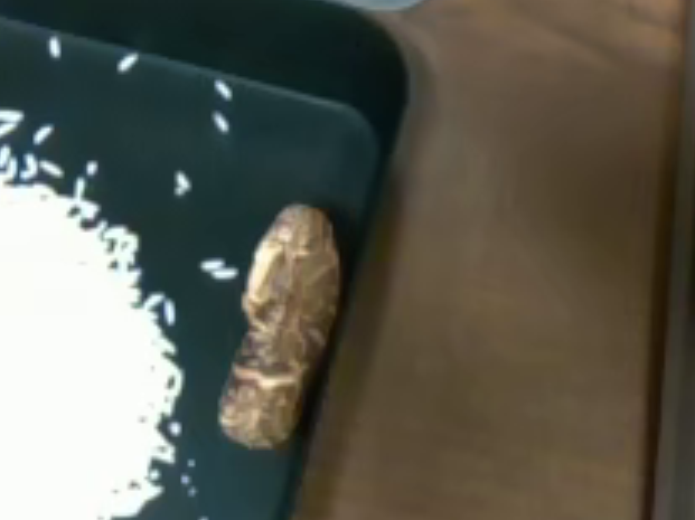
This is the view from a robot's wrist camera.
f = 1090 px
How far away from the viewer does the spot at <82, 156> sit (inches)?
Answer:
~13.9 in
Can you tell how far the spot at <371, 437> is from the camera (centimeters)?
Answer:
~31.7 cm
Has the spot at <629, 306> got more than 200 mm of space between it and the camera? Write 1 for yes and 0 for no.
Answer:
1
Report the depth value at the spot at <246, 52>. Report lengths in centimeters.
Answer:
~35.5 cm
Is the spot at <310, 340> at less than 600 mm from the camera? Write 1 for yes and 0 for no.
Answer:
1
